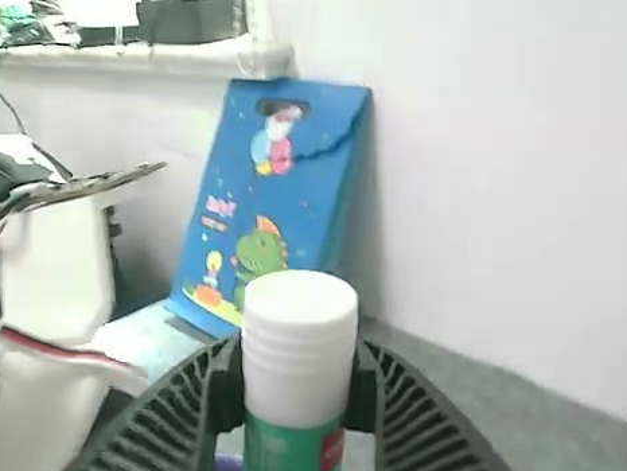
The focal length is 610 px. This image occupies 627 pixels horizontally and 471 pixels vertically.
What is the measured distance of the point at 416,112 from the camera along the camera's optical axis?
0.522 meters

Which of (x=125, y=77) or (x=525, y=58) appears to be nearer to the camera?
(x=525, y=58)

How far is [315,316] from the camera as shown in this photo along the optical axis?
106mm

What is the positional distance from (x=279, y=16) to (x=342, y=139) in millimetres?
154

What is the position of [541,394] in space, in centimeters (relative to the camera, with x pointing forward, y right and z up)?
(48.8, 18.5, -13.0)

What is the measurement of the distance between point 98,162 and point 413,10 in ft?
2.172

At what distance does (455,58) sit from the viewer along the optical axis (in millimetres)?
481

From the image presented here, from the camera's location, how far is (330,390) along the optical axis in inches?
4.39

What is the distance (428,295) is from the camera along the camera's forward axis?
575 millimetres

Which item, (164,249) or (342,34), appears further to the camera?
(164,249)

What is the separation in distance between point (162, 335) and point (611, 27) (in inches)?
18.63

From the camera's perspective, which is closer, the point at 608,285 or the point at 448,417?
the point at 448,417

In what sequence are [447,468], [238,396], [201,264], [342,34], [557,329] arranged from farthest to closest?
1. [201,264]
2. [342,34]
3. [557,329]
4. [238,396]
5. [447,468]

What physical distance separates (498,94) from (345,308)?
400mm

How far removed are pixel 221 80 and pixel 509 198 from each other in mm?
372

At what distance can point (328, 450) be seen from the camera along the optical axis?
11.8cm

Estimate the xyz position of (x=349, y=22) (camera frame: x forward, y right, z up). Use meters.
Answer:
(0.547, 0.032, 0.192)

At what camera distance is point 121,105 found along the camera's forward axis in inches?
35.04

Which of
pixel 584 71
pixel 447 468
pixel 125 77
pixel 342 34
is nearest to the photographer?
pixel 447 468

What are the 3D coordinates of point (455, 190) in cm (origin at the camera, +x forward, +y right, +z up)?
(51.7, 12.2, 3.9)

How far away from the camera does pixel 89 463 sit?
3.46 inches

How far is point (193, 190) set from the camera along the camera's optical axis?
2.688 ft
